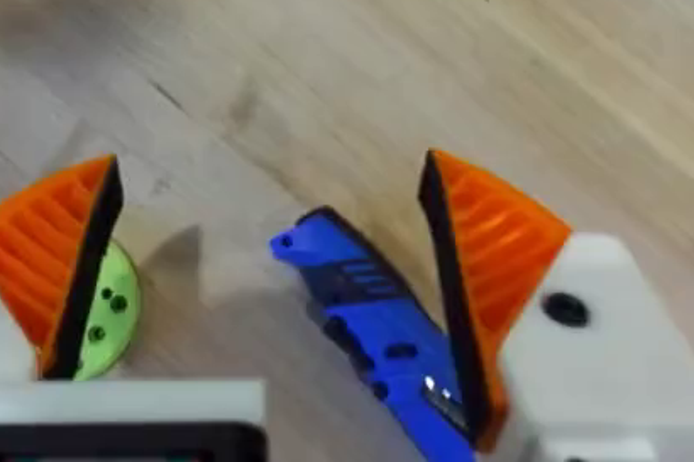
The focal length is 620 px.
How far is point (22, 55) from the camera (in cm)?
39.7
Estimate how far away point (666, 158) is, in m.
0.413
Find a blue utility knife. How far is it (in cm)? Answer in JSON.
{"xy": [378, 335], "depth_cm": 33.0}
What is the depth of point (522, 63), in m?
0.423
